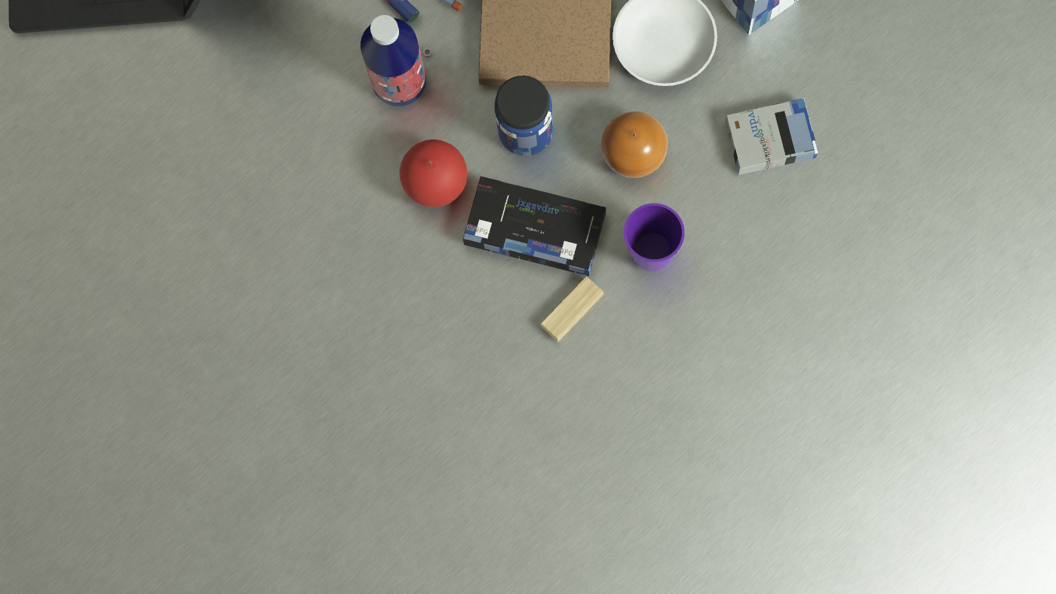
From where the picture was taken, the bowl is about 8 ft away.
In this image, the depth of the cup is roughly 8 ft.
